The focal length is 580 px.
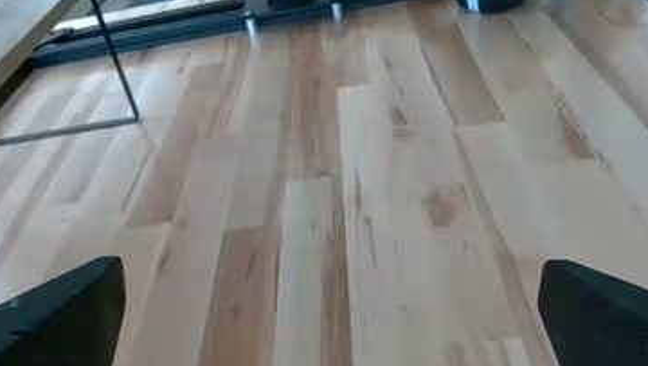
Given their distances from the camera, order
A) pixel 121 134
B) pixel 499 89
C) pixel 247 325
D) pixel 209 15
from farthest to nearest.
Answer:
pixel 209 15 → pixel 121 134 → pixel 499 89 → pixel 247 325

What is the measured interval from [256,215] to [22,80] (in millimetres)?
506

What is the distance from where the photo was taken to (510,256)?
0.358 m

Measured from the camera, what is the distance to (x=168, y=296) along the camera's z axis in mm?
378

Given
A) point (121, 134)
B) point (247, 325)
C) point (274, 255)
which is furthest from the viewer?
point (121, 134)

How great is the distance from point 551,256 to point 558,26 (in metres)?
0.334

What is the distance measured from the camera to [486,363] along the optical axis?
11.89 inches

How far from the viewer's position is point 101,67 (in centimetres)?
73.9

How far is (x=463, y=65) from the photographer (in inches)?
22.40

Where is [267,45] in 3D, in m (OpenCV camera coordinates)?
(-0.069, -0.162, 0.696)

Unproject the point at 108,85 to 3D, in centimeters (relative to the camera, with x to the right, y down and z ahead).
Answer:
(-25.8, -11.7, 68.5)

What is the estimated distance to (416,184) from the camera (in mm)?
431

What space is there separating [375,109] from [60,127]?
1.122 feet

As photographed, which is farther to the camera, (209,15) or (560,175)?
(209,15)

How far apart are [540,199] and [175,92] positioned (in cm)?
40.5

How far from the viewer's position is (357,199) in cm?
42.8

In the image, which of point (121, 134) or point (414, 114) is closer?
point (414, 114)

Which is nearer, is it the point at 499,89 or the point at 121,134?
the point at 499,89

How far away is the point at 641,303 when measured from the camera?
88 millimetres

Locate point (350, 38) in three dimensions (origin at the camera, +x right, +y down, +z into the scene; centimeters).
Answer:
(2.8, -16.4, 67.2)

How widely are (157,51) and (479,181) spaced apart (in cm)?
49.5

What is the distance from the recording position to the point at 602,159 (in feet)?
1.375

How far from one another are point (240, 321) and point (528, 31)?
429 mm
